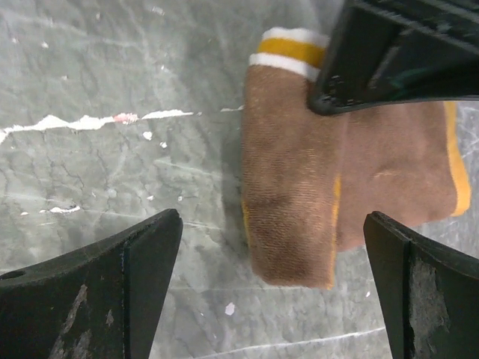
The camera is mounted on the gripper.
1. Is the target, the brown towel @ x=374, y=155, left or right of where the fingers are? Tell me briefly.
Right, no doubt.
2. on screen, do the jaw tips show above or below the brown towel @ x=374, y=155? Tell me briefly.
In the photo, the jaw tips are below the brown towel @ x=374, y=155.
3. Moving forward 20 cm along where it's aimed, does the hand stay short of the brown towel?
nope
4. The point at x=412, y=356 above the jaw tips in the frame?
Nope.
